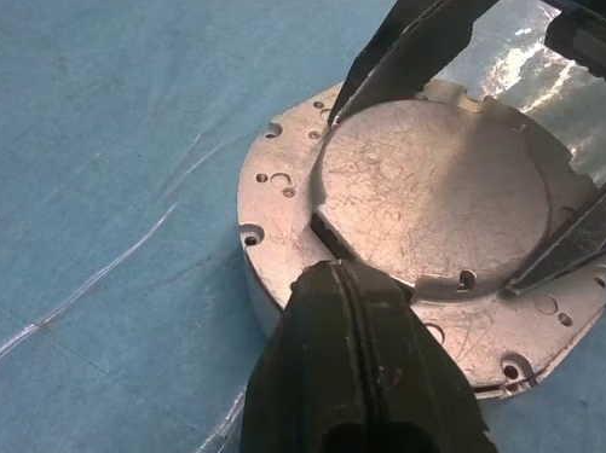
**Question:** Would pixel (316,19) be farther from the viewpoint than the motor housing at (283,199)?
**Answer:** yes

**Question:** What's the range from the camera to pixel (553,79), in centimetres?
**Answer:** 21.9

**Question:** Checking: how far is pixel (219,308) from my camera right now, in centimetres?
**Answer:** 14.0

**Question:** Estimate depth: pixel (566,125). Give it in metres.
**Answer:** 0.198

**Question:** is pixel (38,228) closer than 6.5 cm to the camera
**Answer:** no

